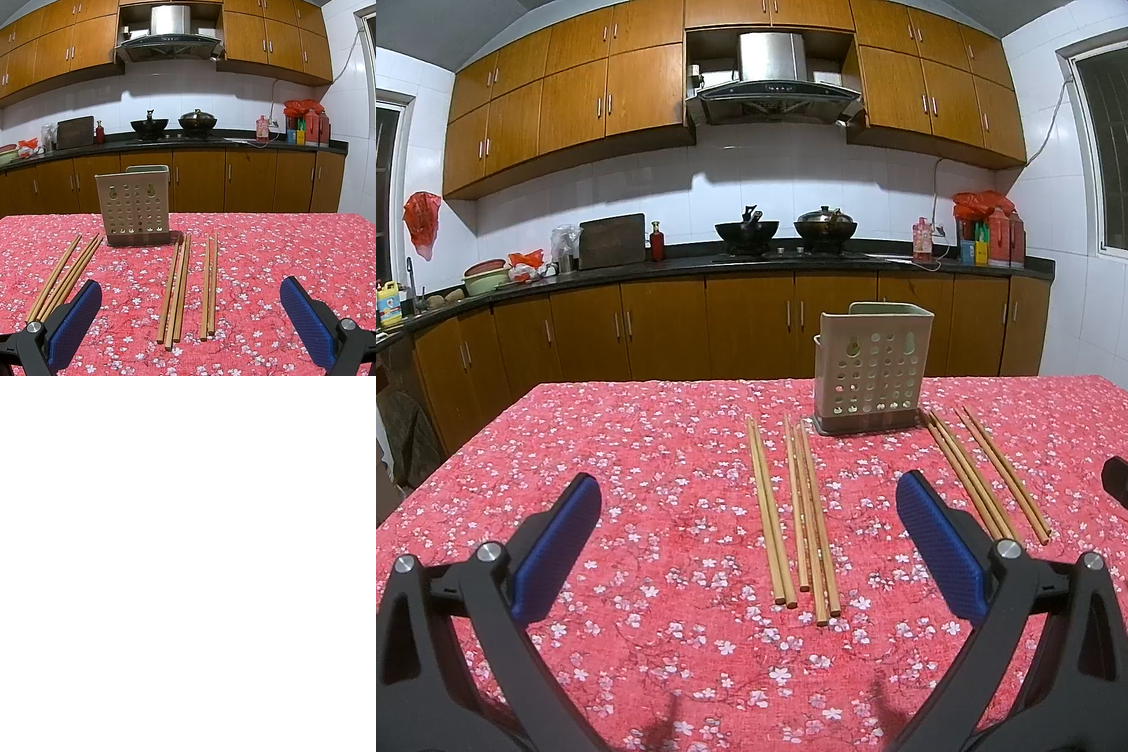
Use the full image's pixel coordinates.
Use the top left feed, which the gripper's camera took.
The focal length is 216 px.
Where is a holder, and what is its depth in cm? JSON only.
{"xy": [136, 205], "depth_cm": 38.8}
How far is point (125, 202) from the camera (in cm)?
38.2
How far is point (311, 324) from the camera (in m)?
0.071
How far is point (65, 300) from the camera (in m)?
0.261
